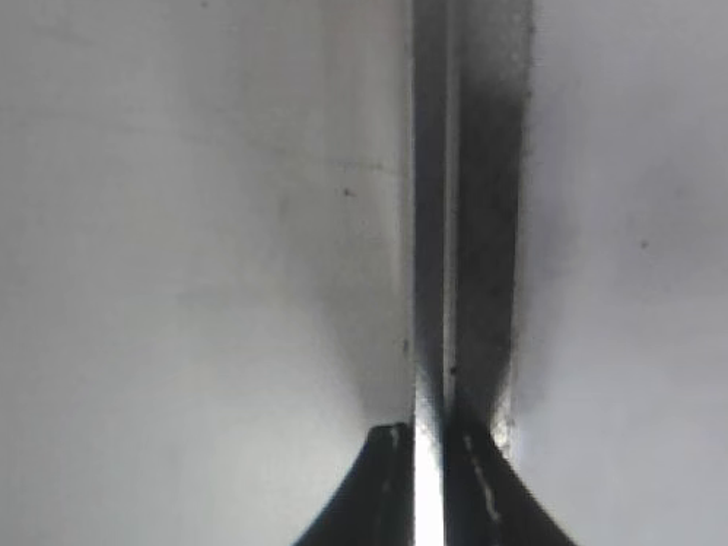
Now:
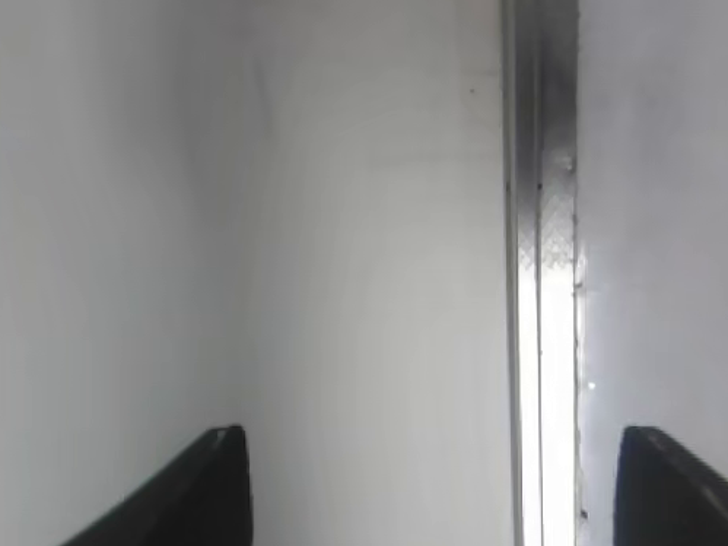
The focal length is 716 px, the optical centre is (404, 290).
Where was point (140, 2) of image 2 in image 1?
out of view
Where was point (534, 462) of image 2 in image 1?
out of view
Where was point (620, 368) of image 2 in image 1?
out of view
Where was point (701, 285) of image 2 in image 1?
[700, 496]
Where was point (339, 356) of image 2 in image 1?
out of view
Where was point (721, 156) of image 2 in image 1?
out of view
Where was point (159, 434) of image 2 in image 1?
out of view
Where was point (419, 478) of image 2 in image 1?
out of view
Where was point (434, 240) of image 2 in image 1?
[275, 414]
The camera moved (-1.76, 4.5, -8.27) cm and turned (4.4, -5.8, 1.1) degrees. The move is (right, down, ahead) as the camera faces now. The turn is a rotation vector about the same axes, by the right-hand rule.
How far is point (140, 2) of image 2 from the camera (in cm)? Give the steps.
In image 1: out of view, so can't triangulate
Depth ≈ 19.1 cm
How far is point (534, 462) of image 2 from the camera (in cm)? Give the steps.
In image 1: out of view, so can't triangulate
Depth ≈ 21.8 cm
